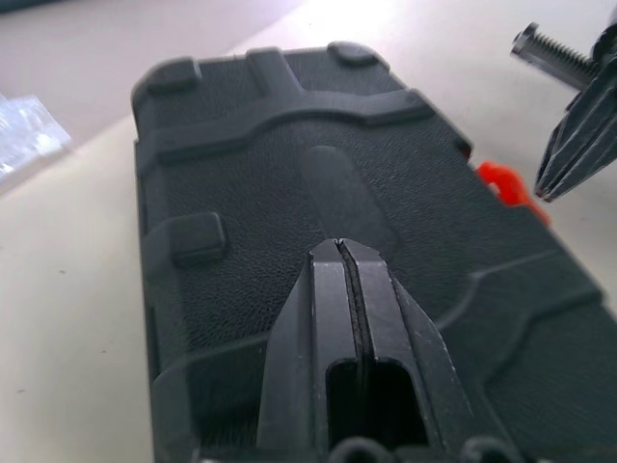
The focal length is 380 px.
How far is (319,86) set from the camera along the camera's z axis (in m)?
0.161

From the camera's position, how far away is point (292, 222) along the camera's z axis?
11.8 cm

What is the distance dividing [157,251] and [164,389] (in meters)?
0.039

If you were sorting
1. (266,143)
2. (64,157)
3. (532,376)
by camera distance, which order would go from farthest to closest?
(64,157)
(266,143)
(532,376)

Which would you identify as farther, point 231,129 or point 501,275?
point 231,129

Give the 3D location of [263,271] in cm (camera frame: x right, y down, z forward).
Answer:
(-1.2, 1.1, 10.7)

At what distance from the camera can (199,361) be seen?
0.092 meters

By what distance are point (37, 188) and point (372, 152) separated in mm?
185

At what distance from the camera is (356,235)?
0.117 meters

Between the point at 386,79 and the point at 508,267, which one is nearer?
the point at 508,267

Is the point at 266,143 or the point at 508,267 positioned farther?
the point at 266,143

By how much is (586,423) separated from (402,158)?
9.4 centimetres

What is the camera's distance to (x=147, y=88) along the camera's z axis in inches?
6.16

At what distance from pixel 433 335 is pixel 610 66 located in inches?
7.32

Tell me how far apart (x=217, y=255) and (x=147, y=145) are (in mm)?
60

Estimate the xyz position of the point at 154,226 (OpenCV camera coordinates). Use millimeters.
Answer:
(-47, -2, 118)

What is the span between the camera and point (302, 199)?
0.124 m

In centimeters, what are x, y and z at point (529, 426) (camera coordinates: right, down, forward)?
(5.4, 4.7, 9.0)

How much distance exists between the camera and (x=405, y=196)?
0.420ft

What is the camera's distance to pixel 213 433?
0.083 meters

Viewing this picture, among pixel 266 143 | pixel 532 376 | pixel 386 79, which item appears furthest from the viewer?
pixel 386 79

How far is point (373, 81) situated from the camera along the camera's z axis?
0.169 meters

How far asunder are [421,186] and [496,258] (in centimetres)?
3.4
